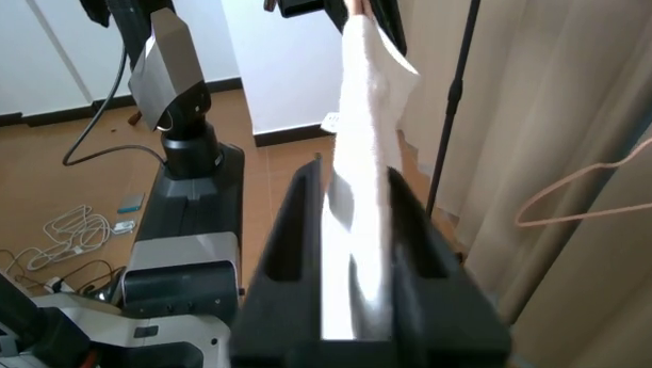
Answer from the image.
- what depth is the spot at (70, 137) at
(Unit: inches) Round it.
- 91 in, roughly.
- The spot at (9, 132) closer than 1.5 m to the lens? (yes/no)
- no
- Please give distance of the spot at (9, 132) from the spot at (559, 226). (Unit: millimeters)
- Roughly 3341 mm.
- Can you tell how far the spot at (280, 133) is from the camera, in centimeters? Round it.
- Somewhere near 203 cm.
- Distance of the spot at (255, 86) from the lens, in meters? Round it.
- It's 1.84 m away.
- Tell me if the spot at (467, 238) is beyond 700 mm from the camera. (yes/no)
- yes
